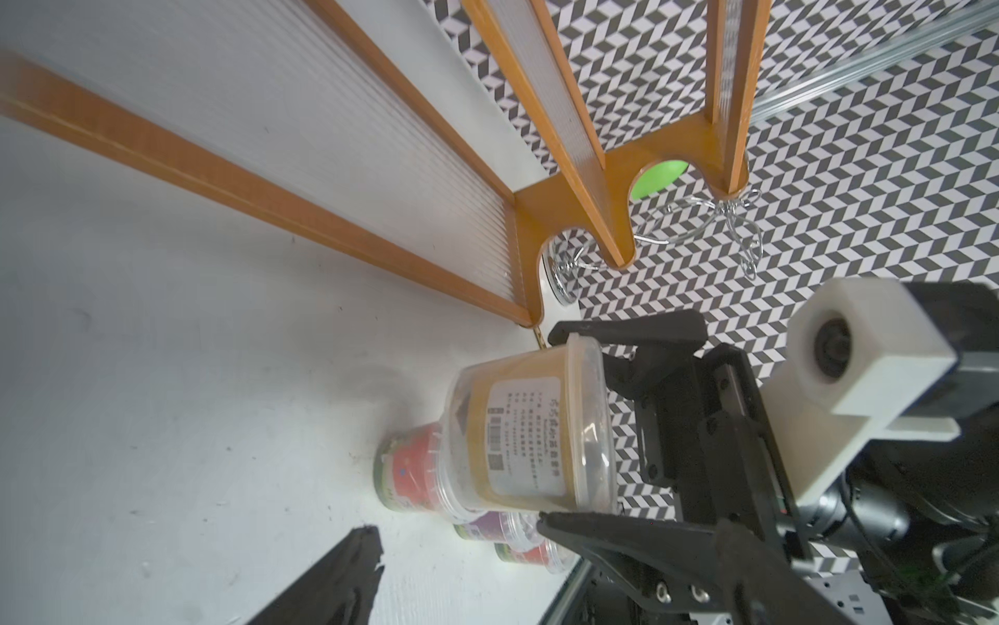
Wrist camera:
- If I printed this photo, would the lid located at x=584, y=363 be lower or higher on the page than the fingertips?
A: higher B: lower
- A
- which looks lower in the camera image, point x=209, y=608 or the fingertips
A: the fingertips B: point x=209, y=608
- B
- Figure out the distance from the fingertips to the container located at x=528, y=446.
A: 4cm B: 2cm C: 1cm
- A
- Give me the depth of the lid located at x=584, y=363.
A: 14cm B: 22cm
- A
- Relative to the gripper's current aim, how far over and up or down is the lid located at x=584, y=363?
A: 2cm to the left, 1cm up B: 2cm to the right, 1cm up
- B
